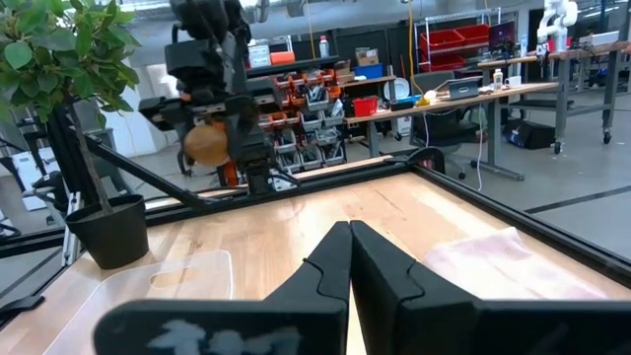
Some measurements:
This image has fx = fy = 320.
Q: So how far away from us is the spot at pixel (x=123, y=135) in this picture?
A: 15.3 feet
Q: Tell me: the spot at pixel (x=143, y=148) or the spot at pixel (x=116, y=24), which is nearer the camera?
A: the spot at pixel (x=116, y=24)
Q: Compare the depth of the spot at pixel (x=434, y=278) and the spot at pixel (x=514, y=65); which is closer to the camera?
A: the spot at pixel (x=434, y=278)
